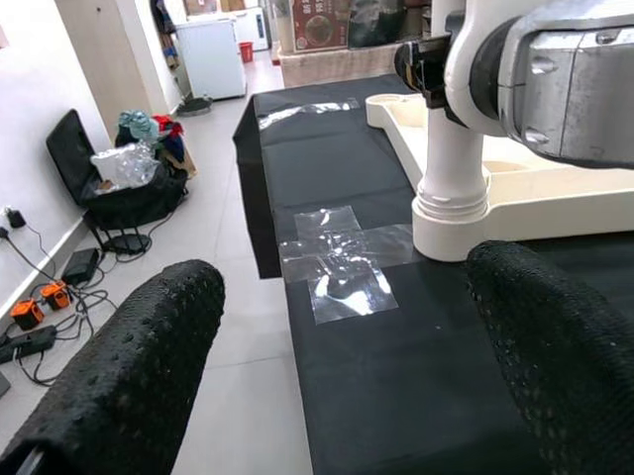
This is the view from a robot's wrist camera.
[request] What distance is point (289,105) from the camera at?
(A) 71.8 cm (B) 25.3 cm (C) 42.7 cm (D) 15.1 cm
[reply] A
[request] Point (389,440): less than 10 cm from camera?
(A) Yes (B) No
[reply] B
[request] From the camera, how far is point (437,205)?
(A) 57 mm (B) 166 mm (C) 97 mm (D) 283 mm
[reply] D
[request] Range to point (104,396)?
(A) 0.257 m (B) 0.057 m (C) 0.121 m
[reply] B
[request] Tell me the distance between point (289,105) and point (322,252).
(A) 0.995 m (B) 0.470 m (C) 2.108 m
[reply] B
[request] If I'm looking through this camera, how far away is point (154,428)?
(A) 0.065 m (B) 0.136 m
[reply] A
